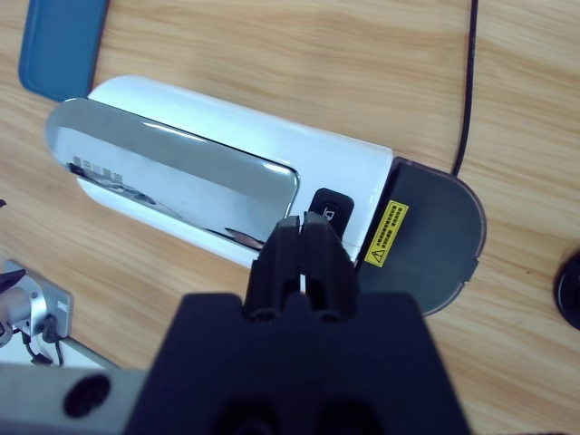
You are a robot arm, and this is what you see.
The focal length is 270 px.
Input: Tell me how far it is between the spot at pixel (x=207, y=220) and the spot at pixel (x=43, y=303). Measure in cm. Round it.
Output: 58 centimeters
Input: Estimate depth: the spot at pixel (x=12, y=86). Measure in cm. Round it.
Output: 46 centimeters
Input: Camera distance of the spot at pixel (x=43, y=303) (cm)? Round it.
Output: 51 centimeters
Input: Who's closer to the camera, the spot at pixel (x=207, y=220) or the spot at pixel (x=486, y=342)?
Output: The spot at pixel (x=207, y=220)
